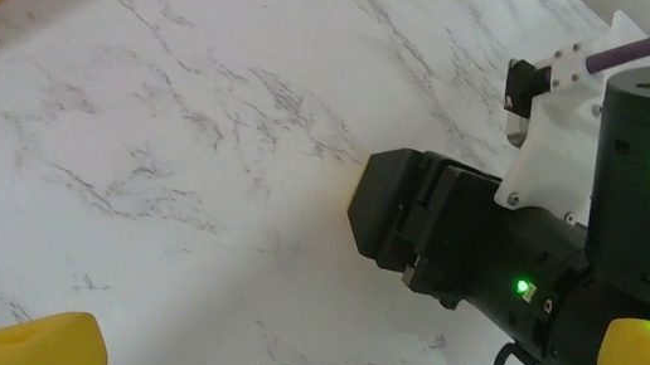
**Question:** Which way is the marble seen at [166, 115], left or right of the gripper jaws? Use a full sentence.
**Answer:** The lateral correction needed for the marble seen at [166, 115] is to the left.

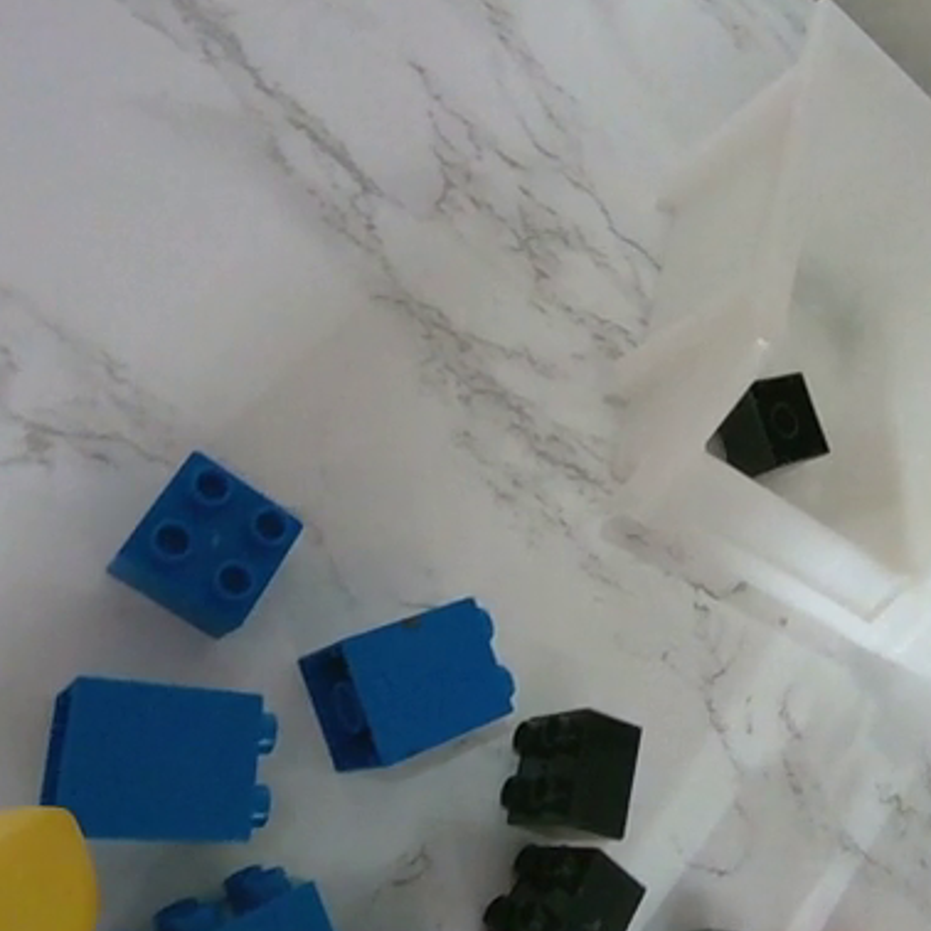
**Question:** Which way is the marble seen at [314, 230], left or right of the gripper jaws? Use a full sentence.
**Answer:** The lateral correction needed for the marble seen at [314, 230] is to the left.

